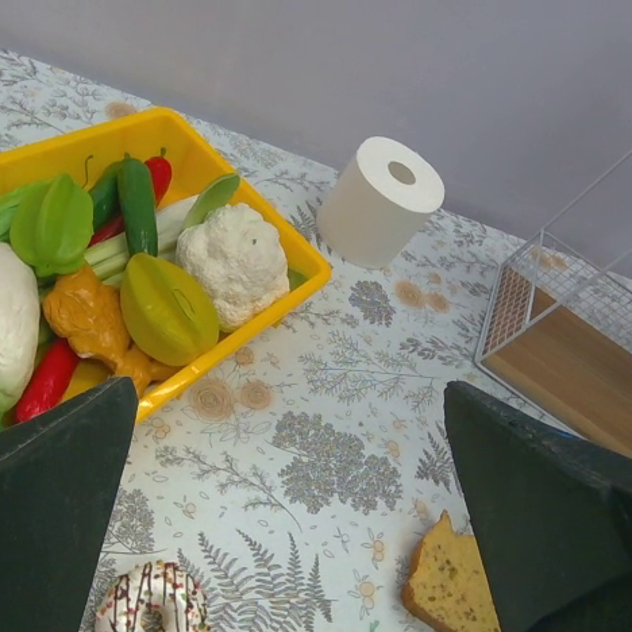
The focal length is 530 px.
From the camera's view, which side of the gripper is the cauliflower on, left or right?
Left.
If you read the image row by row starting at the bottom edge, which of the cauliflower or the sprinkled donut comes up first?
The sprinkled donut.
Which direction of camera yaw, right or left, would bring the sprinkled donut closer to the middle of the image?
Left.
